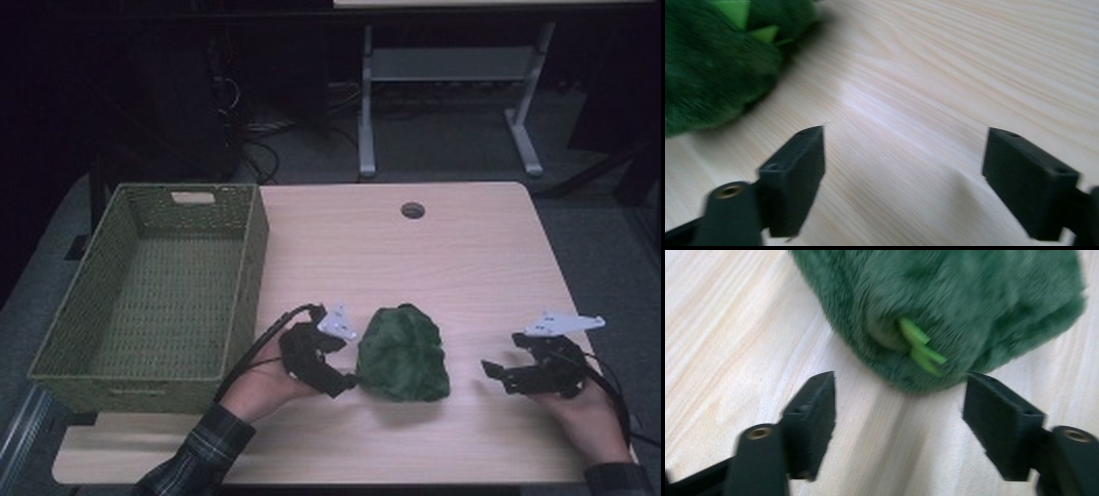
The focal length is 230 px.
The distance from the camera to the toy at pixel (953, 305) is 3.8 inches.
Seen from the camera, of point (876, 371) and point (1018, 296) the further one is point (876, 371).
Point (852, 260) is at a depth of 4.2 inches.
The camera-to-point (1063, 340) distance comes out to 6.3 inches.
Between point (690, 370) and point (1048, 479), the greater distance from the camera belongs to point (690, 370).
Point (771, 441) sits 2.4 inches from the camera.
